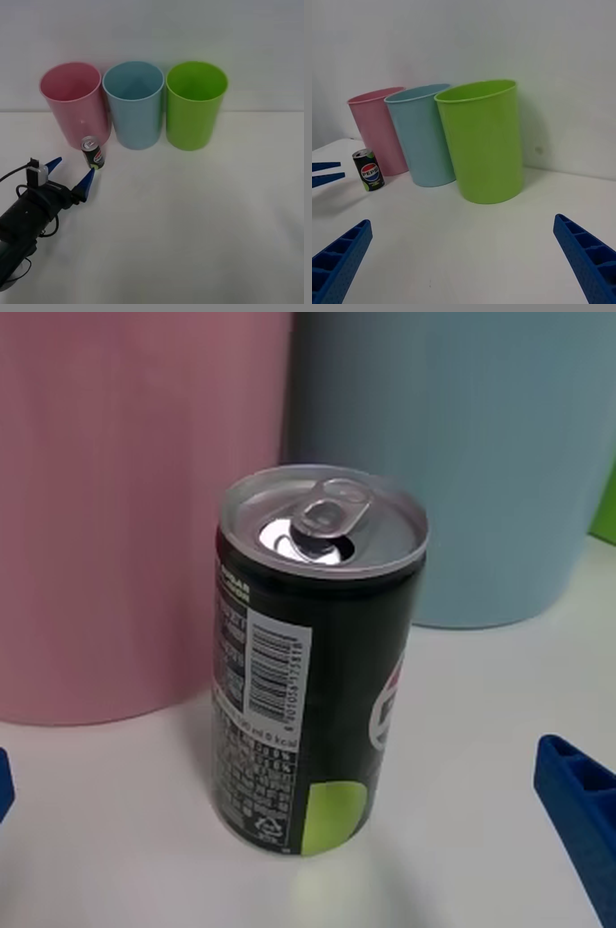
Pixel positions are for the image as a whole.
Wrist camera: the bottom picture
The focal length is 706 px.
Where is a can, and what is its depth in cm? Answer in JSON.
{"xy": [319, 654], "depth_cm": 16.4}
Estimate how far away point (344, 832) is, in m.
0.209
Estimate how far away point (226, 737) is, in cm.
19.7
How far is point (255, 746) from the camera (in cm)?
18.7
